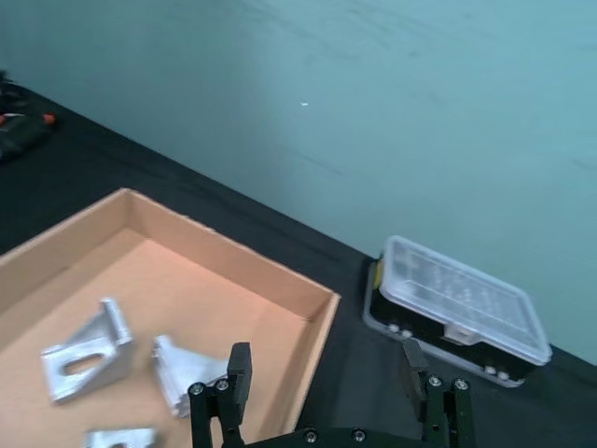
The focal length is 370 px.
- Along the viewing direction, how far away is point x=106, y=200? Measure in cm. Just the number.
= 28.8
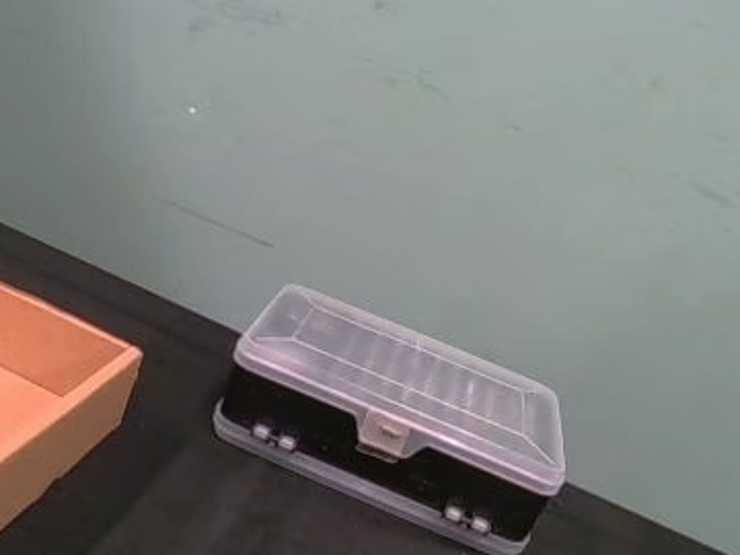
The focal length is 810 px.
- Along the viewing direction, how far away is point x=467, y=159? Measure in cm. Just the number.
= 67.4
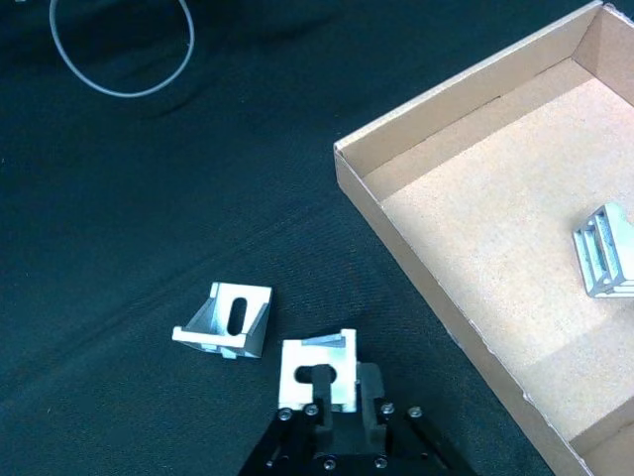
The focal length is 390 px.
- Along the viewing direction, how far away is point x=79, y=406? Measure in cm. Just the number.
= 21.1
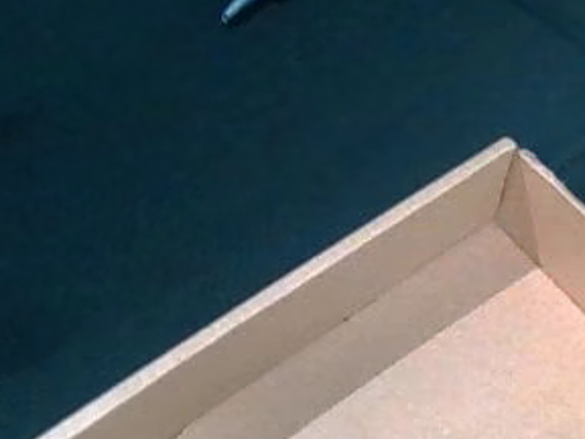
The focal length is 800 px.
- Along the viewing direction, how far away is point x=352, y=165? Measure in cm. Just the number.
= 29.4
